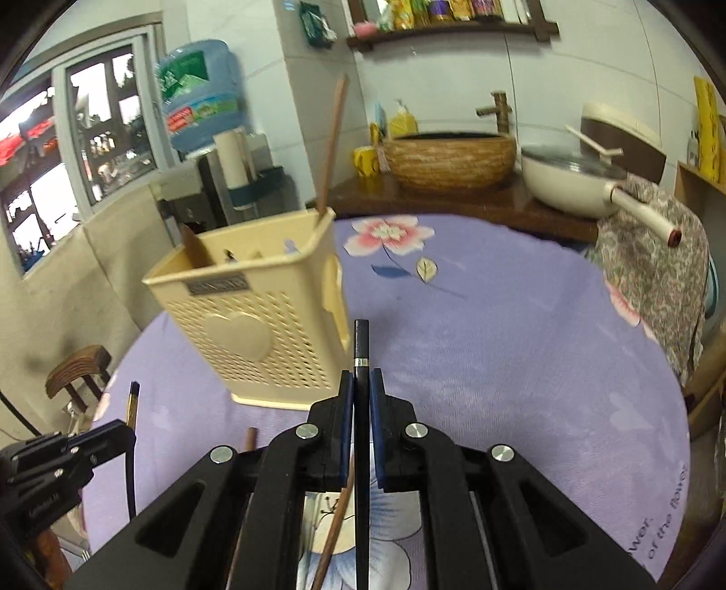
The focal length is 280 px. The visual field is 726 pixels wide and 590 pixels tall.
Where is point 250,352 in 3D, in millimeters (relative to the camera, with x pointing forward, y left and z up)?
(195, 84, -34)

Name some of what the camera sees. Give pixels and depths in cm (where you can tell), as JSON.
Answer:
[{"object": "round table", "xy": [499, 341], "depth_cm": 25.6}, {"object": "white pan", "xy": [572, 182], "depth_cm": 40.0}, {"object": "yellow mug", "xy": [365, 161], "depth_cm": 91.6}, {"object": "silver band", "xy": [361, 362]}, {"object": "woven basin", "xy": [449, 159], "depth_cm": 55.4}]

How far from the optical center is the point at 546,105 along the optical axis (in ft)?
1.963

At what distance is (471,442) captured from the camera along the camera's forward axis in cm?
18.5

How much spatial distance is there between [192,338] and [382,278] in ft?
0.850

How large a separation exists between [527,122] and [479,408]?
0.980 meters

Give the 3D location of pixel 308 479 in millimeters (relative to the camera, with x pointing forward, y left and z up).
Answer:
(66, 15, -48)

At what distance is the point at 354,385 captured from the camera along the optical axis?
118mm

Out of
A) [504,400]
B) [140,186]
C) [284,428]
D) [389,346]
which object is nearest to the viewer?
[504,400]

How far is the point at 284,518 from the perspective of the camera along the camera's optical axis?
4.5cm

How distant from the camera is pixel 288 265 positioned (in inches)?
5.49

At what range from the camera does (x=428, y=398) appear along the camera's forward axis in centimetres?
22.8

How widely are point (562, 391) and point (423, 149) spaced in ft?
1.895

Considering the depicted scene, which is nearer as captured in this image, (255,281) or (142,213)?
(255,281)

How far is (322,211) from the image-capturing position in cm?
18.3

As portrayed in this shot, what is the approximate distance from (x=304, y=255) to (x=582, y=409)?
24.5 cm

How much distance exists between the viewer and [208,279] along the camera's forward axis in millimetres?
152

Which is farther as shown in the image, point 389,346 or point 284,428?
point 389,346
